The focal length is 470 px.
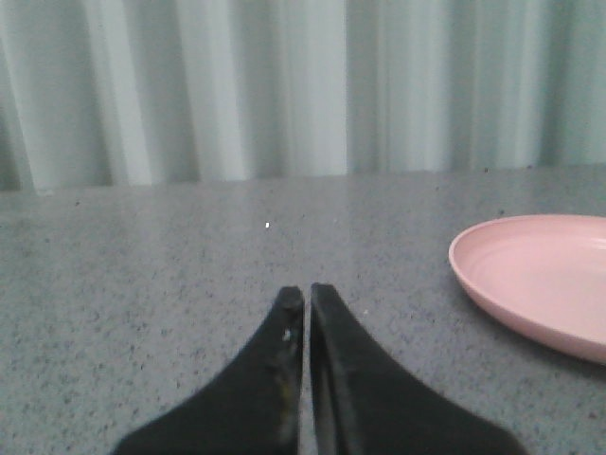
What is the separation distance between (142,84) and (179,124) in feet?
0.24

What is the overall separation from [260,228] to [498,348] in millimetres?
280

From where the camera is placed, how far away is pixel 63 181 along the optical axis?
0.71m

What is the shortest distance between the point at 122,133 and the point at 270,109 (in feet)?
0.72

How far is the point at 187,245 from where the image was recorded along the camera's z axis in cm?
46.2

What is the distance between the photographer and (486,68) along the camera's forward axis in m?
0.67

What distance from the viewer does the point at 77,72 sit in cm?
65.9

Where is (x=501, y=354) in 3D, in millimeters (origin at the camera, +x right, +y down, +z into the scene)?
(115, 84, 274)

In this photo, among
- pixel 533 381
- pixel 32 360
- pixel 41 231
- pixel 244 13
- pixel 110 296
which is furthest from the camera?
pixel 244 13

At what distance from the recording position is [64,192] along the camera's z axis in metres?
0.68

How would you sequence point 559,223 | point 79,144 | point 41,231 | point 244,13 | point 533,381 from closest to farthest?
point 533,381 → point 559,223 → point 41,231 → point 244,13 → point 79,144

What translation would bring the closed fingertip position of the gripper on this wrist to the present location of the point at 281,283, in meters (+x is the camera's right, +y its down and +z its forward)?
(-0.017, 0.027, 0.256)

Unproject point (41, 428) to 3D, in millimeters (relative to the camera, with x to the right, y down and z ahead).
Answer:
(-132, 110, 236)

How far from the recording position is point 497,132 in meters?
0.70

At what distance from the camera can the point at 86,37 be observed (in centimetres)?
64.1

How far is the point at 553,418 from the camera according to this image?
226 millimetres

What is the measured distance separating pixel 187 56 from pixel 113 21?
0.344ft

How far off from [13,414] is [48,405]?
0.02 meters

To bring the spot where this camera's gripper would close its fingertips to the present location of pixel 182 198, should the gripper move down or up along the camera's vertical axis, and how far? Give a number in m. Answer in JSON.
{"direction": "up", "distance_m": 0.047}

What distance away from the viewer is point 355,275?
0.38 meters

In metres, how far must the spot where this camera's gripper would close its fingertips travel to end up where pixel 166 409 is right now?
0.16

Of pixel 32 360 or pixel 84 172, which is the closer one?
pixel 32 360

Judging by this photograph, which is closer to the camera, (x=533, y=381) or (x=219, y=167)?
(x=533, y=381)

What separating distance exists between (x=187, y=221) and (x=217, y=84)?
0.24 m

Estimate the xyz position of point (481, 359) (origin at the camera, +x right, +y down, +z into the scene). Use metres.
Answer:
(0.102, 0.087, 0.270)

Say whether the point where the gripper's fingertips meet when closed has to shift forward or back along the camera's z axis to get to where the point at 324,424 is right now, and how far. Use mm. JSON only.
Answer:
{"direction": "back", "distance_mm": 32}

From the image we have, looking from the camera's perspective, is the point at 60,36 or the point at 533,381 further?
the point at 60,36
